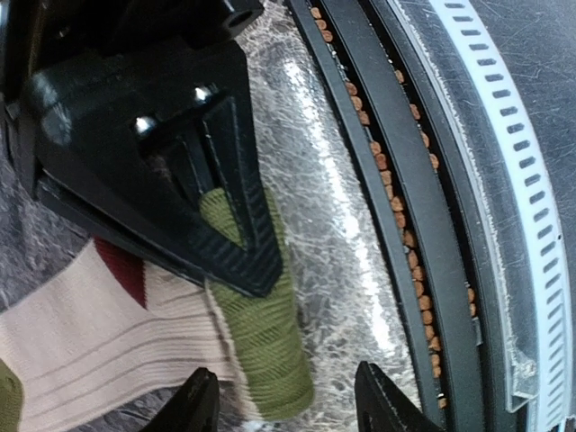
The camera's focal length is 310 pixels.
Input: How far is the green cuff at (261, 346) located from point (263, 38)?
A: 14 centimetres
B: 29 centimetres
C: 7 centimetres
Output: A
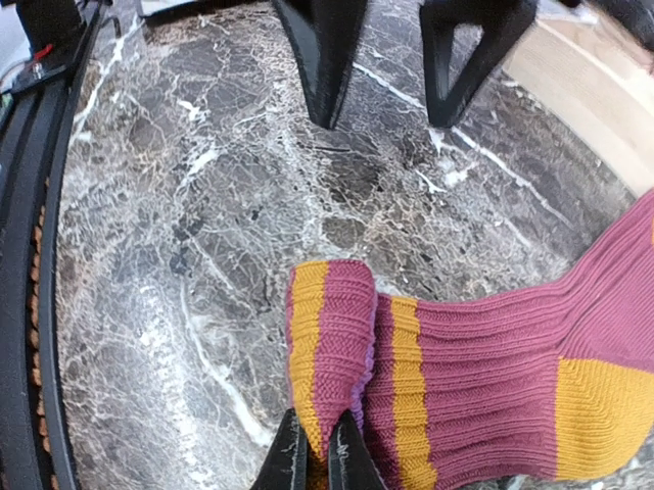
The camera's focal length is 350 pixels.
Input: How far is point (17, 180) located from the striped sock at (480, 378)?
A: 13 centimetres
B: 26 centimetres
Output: B
